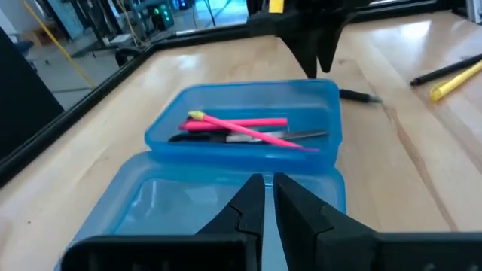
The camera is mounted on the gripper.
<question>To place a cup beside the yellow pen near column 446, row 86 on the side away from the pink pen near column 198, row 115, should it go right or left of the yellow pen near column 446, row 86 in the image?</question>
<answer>Right.</answer>
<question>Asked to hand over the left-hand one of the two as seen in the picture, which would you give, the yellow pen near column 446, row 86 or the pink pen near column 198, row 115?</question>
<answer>The pink pen.</answer>
